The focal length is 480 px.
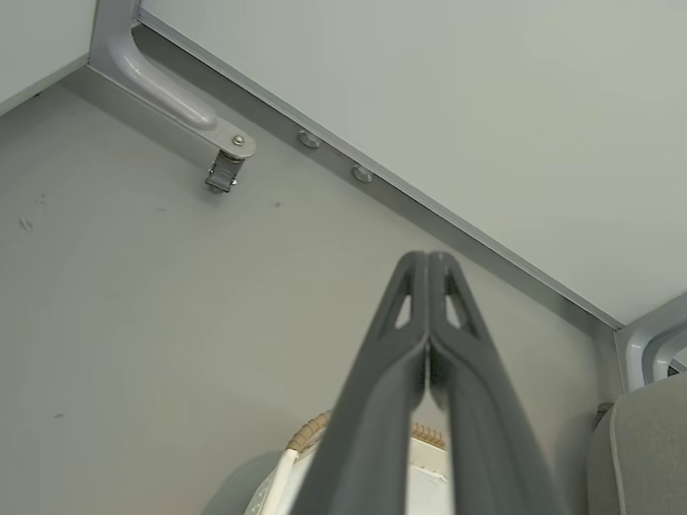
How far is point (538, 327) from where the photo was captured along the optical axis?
0.855 metres

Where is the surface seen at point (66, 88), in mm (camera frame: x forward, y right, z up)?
(691, -366, 226)

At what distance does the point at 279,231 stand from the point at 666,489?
60.3cm

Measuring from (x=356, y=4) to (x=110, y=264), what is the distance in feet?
1.429

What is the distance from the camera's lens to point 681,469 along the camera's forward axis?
1.622 feet

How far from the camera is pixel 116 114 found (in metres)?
0.702

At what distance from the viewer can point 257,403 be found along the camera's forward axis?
0.556 m

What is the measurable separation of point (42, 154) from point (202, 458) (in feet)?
1.347

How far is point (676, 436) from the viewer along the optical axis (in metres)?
0.521

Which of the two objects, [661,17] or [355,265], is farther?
[355,265]

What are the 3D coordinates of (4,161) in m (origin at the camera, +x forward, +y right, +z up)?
(0.593, -0.383, 0.108)

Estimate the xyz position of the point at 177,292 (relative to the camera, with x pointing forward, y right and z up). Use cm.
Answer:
(59.4, -19.2, -4.2)

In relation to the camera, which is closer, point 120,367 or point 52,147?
point 120,367

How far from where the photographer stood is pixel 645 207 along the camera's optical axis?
2.234 ft

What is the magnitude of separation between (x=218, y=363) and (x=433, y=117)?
17.41 inches

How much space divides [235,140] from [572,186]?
0.494 meters

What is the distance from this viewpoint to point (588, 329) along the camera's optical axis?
926 millimetres

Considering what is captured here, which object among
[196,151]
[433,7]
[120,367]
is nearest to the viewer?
[120,367]

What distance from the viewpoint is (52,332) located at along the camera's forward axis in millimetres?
511

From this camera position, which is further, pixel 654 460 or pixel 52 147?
pixel 52 147

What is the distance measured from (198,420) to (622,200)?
65.6 cm

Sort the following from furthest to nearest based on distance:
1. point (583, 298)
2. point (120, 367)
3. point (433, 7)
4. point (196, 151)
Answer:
point (583, 298), point (196, 151), point (433, 7), point (120, 367)

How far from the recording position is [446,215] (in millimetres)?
799
